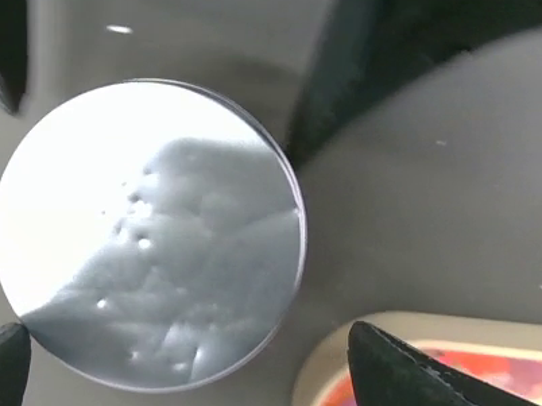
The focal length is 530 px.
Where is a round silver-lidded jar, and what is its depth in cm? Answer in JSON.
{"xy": [150, 227], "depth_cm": 13.4}
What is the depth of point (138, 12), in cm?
18.7
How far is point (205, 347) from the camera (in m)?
0.138
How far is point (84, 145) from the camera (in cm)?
13.1
